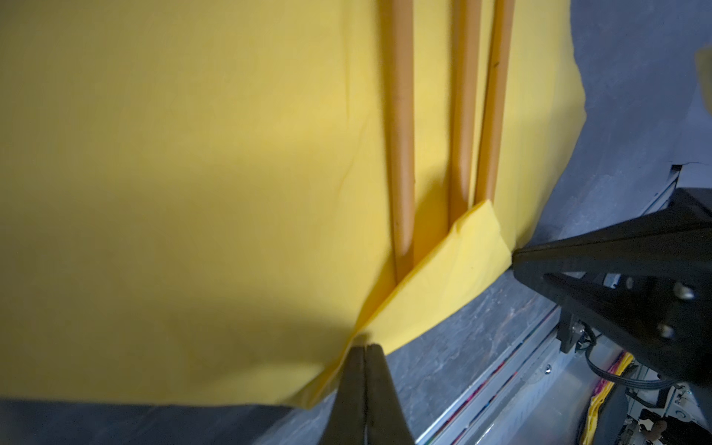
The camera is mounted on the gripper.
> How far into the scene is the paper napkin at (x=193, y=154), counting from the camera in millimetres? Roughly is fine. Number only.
56
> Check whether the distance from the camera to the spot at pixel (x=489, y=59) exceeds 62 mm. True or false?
True.
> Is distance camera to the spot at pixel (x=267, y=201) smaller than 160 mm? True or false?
True.
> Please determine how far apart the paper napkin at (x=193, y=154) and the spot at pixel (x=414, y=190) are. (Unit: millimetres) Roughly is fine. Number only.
65
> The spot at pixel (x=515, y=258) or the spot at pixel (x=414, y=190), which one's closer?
spot at pixel (x=414, y=190)
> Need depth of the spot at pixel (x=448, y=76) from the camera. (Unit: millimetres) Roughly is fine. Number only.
87
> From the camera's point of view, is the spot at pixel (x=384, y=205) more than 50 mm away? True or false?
True.
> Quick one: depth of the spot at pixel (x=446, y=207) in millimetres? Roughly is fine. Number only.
105
